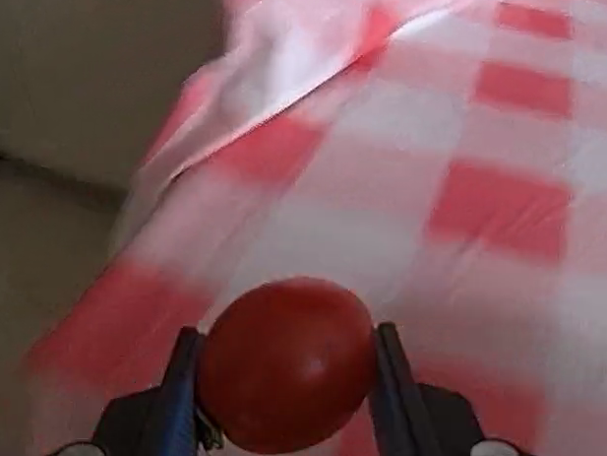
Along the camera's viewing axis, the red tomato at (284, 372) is 9.8 cm out.
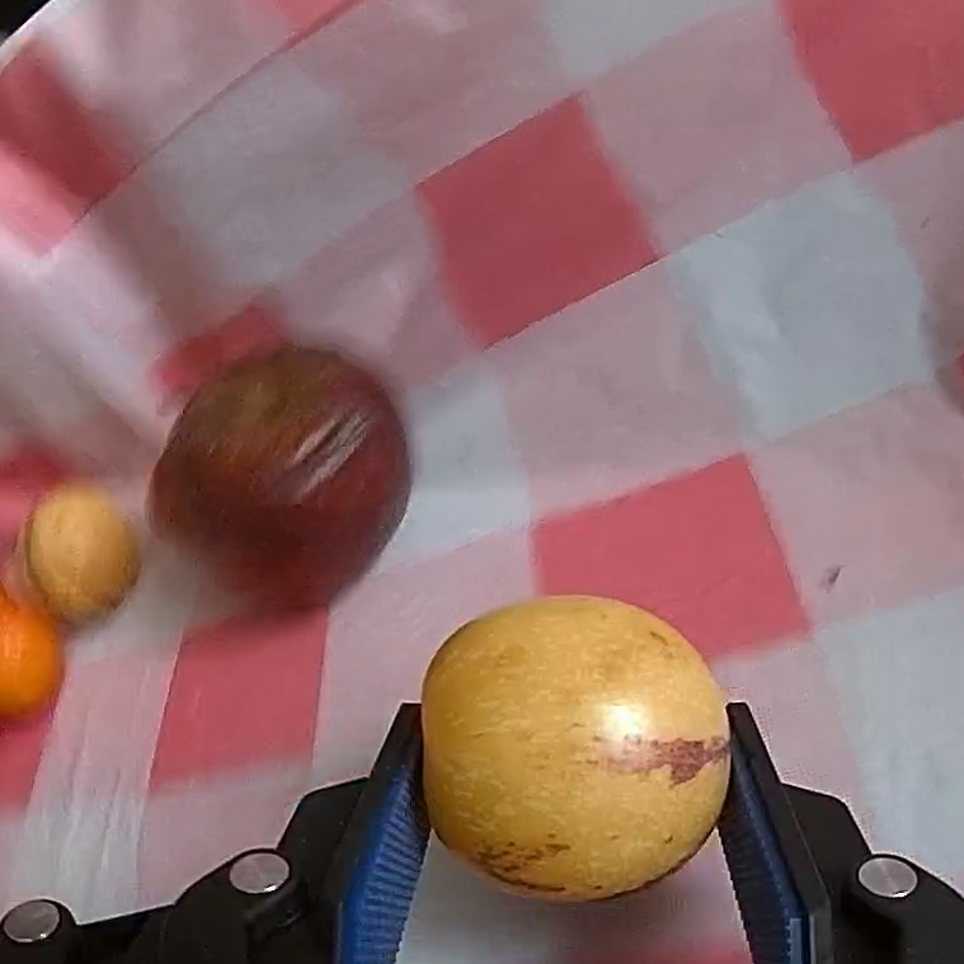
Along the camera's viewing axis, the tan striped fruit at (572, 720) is 9.3 cm out.
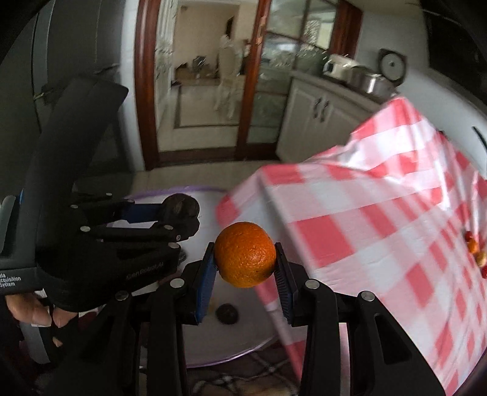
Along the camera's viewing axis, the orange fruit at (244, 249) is 9.6 cm out.
